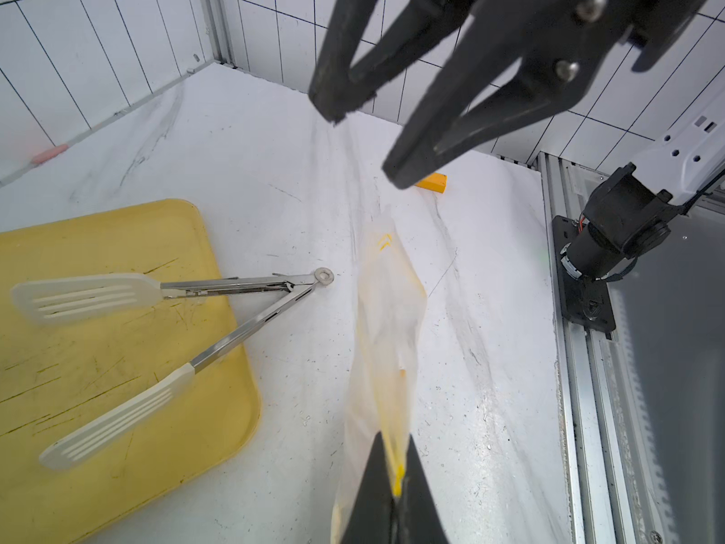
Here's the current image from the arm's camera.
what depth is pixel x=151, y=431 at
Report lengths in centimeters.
Somewhere near 26.5 centimeters.
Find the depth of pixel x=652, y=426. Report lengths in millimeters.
It's roughly 306 millimeters from the lens.
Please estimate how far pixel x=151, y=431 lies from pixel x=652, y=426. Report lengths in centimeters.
Best guess: 49.2 centimeters.
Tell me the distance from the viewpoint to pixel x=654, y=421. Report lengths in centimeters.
It's roughly 30.9 centimeters from the lens.
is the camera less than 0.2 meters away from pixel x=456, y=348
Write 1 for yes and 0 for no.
0
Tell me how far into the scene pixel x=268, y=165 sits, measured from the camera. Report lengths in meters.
Maybe 0.479 meters.
